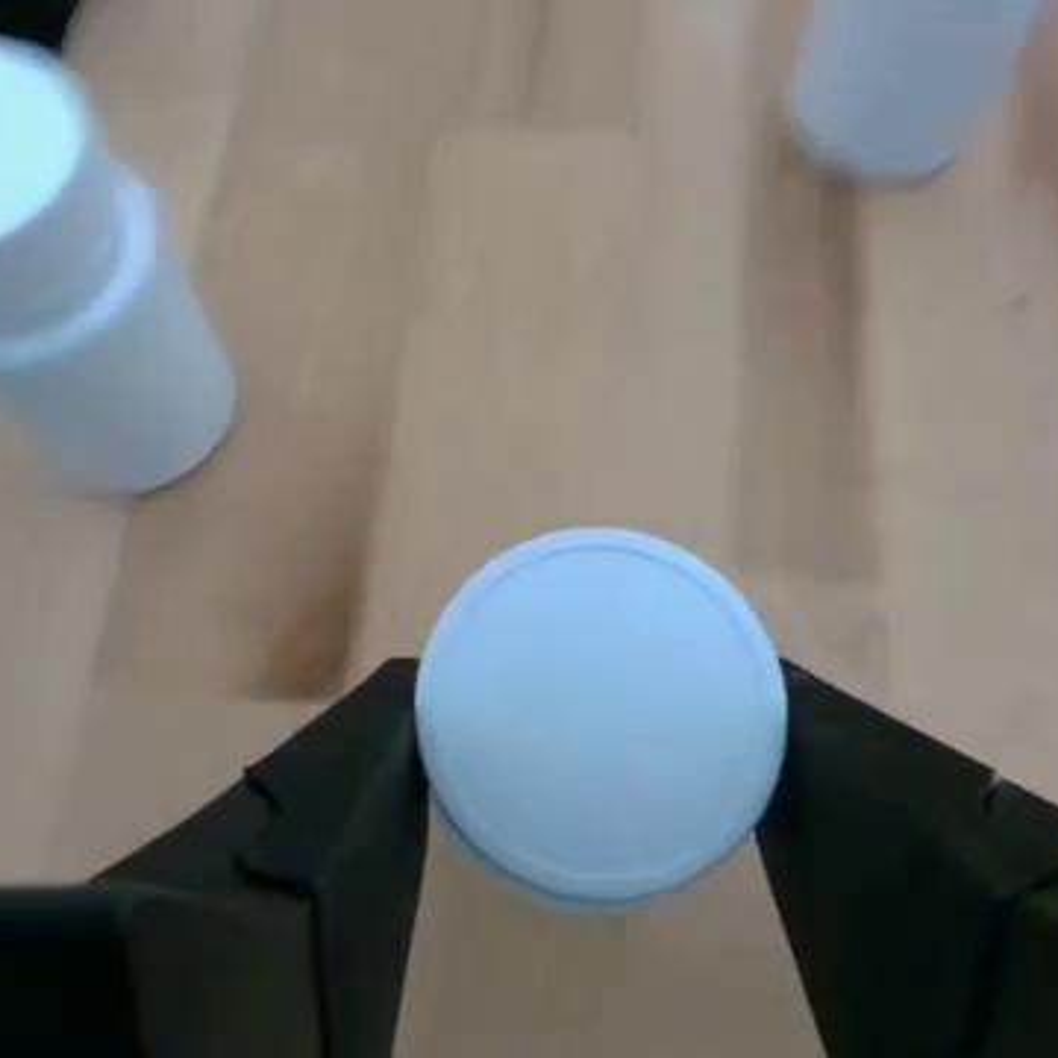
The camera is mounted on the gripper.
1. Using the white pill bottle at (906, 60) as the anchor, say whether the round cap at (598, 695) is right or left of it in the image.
Left.
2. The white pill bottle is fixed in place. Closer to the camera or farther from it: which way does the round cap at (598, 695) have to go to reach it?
Farther.
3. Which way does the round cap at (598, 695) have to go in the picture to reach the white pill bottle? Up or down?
Up.
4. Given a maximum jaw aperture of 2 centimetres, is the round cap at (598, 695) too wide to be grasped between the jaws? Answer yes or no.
Yes.
